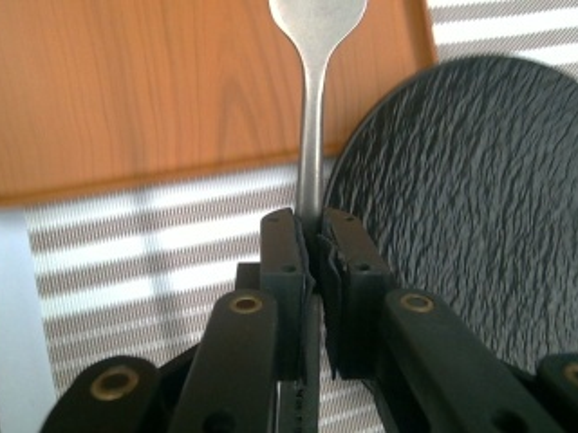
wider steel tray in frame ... N
round black textured plate position in the image ... [494, 197]
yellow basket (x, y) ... not visible
direct distance the spot at pixel [447, 266]–the spot at pixel [210, 157] (meters) ... 0.146
distance camera to the wooden tray @ [116, 89] (meters) ... 0.202
the spot at pixel [358, 96] rearward offset from the spot at pixel [37, 264] (meters) ... 0.035
